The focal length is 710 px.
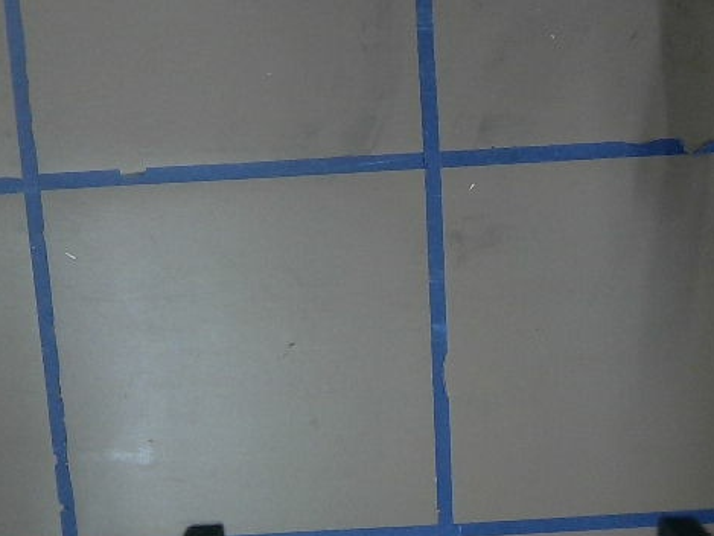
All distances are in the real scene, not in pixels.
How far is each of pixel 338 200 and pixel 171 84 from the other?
0.121 meters

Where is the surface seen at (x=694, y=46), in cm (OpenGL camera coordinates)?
(20.2, 13.3, -41.7)

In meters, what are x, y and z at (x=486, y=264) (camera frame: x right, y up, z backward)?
(0.080, 0.002, -0.436)

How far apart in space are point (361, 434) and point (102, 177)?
22.6 cm

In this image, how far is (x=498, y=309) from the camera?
0.439 m

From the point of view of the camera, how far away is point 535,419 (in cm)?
44.7

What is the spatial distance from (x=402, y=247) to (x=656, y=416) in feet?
0.645

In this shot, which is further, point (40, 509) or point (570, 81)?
point (40, 509)

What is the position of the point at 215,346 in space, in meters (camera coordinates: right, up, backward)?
(-0.089, -0.049, -0.446)

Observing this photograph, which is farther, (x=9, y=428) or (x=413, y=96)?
(x=9, y=428)

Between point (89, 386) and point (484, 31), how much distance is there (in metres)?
0.327

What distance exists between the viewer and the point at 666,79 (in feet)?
1.378

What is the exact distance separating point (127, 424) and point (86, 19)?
24.8 cm

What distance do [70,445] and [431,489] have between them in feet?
0.764

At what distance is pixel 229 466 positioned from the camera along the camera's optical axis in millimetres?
455

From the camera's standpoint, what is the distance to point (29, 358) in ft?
1.476

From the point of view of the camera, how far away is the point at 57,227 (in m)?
0.440

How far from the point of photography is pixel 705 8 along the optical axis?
1.360 feet

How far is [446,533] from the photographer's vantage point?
457 mm

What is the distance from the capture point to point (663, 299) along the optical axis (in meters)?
0.435

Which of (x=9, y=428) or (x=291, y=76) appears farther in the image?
(x=9, y=428)
